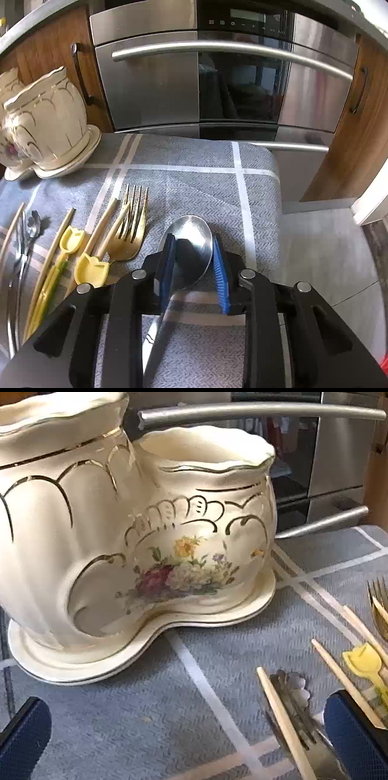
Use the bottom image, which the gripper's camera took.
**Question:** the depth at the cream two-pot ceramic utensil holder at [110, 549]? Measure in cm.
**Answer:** about 13.8 cm

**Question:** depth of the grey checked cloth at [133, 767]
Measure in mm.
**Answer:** about 154 mm

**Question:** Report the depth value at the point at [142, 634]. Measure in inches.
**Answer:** about 7.7 in

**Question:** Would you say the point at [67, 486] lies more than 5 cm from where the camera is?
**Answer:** yep

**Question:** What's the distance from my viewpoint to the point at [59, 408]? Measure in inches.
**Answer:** about 5.9 in

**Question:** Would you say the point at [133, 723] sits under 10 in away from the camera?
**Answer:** yep

